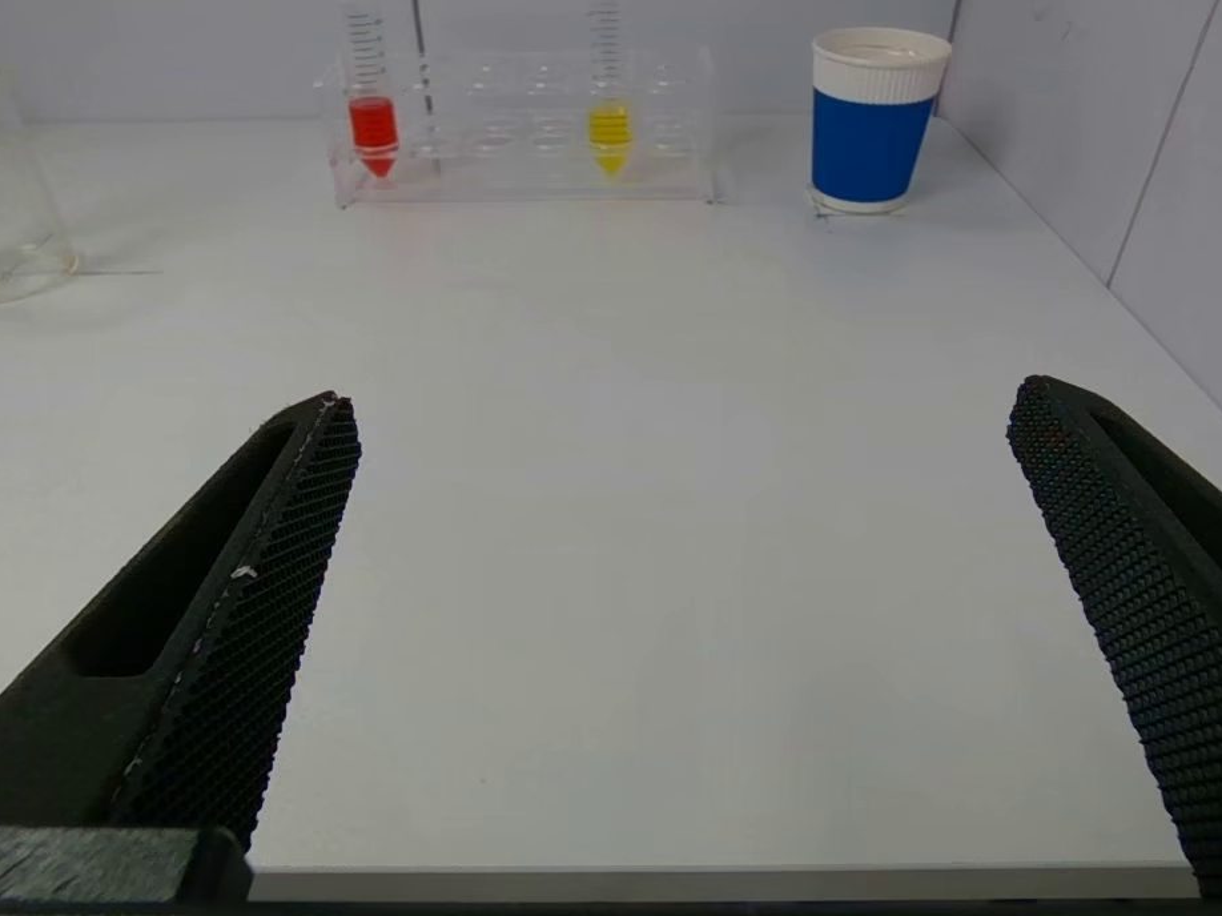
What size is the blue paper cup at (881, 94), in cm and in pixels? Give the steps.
True span ≈ 11.0 cm
Opposite edges: (880, 212), (882, 29)
Span in pixels = √((882 - 880)² + (212 - 29)²) = 183 px
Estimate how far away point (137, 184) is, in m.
0.57
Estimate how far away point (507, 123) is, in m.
0.64
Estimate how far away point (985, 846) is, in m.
0.21
